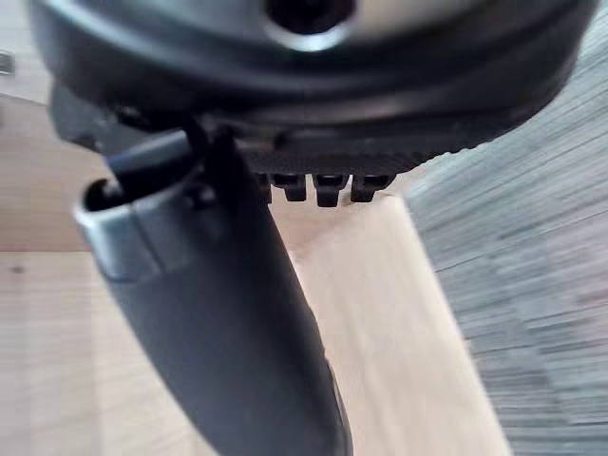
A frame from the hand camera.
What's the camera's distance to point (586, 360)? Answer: ~48.1 cm
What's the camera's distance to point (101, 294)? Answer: ~51.1 cm
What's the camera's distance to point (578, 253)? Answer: ~49.0 cm
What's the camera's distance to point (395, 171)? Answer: ~8.3 cm
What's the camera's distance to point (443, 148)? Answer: ~6.1 cm
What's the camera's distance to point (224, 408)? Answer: ~6.3 cm
